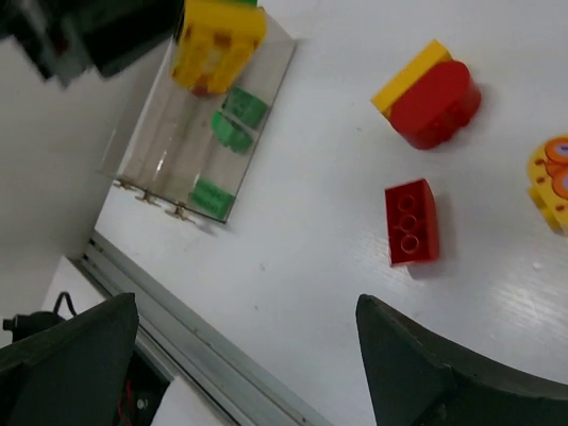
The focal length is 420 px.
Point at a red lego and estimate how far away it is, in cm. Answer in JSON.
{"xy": [412, 209], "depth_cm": 30.6}
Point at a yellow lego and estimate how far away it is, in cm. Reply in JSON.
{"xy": [222, 32], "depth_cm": 17.4}
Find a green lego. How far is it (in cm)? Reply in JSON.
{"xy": [246, 106], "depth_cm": 44.8}
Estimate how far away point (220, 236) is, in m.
0.478
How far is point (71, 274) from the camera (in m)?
0.698
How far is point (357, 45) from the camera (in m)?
0.407
